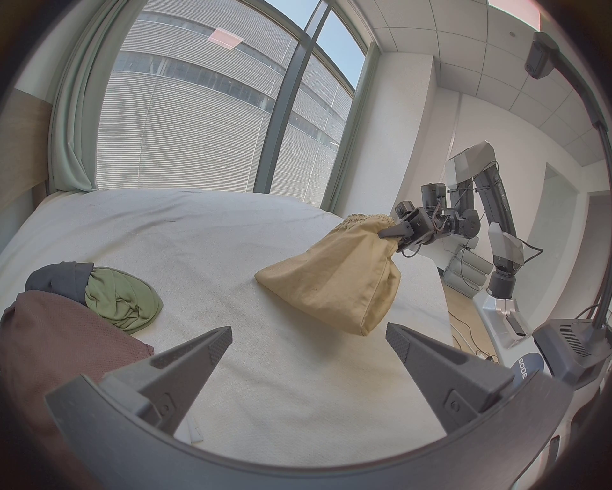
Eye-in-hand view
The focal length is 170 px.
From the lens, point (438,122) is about 67 in away.
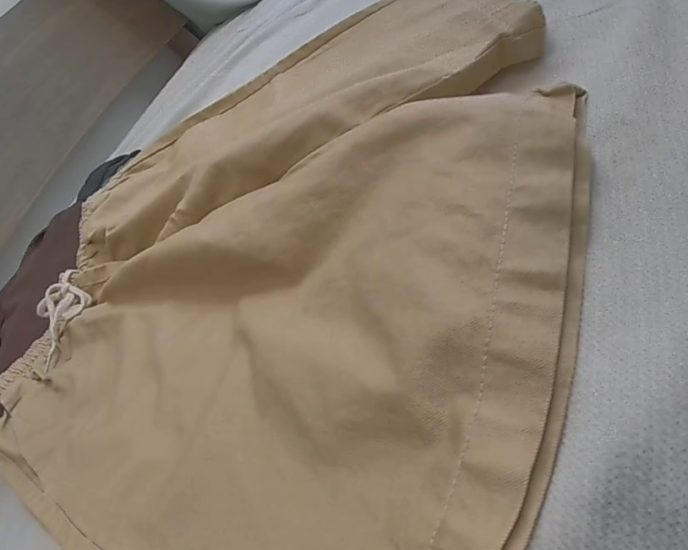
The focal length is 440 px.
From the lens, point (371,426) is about 5 in away.
